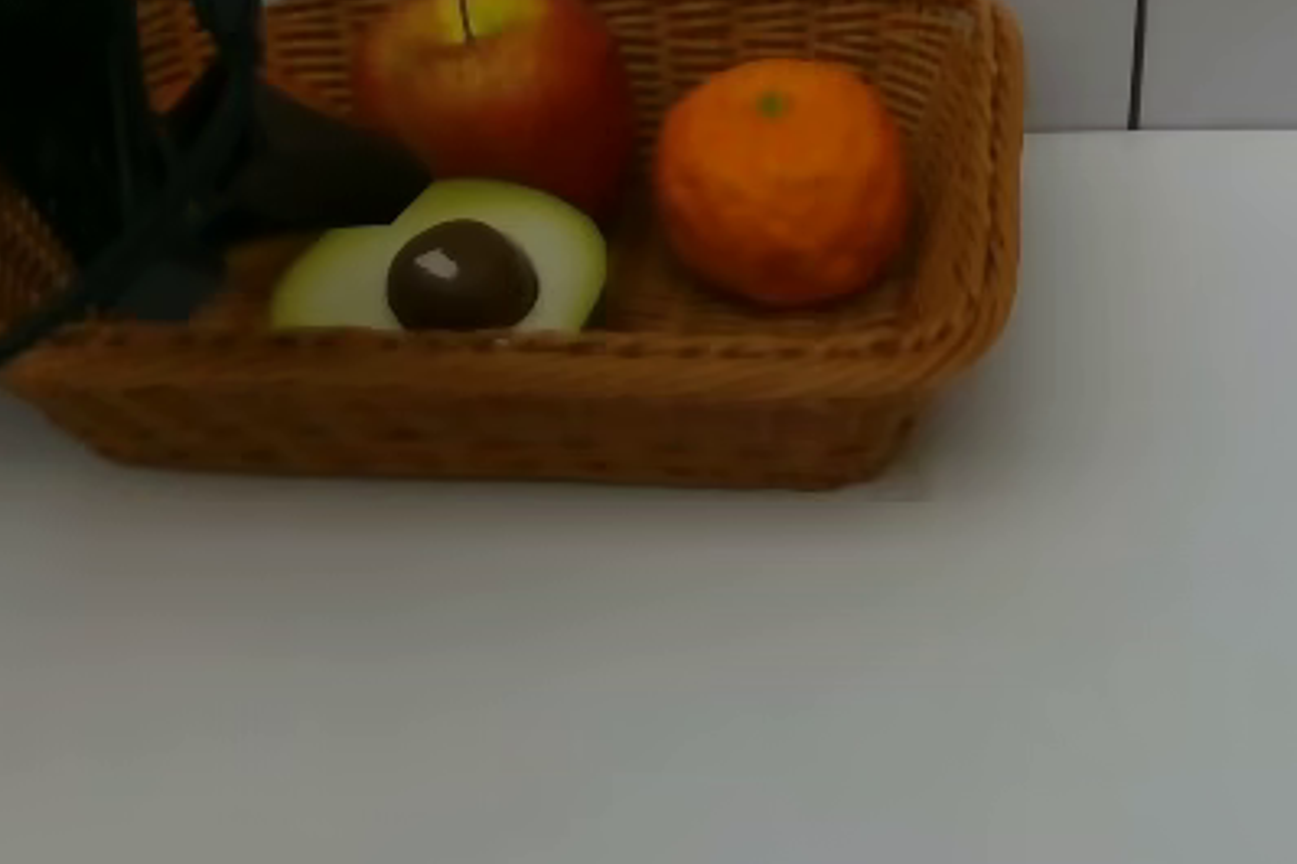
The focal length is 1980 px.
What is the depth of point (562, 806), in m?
0.487
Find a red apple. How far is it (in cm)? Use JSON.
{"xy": [496, 73], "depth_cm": 56.7}
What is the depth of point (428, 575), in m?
0.541
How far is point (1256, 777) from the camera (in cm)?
49.6
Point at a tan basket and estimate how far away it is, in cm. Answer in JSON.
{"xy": [692, 389], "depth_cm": 50.2}
